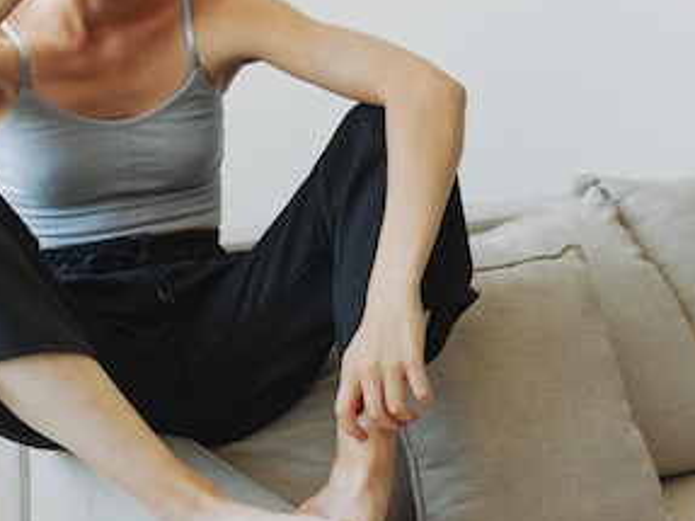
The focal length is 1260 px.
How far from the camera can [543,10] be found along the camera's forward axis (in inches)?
109

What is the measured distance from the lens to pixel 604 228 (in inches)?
83.4

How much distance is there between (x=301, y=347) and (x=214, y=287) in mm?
166

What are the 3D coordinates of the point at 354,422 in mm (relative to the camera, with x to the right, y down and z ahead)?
(8, 182, 1420)

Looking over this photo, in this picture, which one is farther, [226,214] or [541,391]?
[226,214]

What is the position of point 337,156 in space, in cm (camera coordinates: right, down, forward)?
(-1, -13, 154)

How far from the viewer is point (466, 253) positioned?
151 centimetres

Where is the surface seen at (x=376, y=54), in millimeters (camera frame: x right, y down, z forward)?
(36, -258, 1566)

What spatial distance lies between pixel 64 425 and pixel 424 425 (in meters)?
0.47

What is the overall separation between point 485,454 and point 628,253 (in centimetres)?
64

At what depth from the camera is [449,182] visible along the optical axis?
1483mm

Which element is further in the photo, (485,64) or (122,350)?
(485,64)

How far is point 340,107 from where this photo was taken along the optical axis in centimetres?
273

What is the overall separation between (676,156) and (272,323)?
155cm

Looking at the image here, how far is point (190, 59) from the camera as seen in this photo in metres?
1.66

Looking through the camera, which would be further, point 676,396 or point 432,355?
point 676,396

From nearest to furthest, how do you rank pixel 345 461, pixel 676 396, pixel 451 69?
pixel 345 461 → pixel 676 396 → pixel 451 69

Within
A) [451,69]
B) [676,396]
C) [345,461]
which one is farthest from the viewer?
[451,69]

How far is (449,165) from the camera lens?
148cm

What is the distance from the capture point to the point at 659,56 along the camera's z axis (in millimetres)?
2805

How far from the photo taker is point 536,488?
160 cm

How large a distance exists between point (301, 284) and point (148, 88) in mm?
335

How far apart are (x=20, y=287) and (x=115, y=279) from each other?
0.91 feet
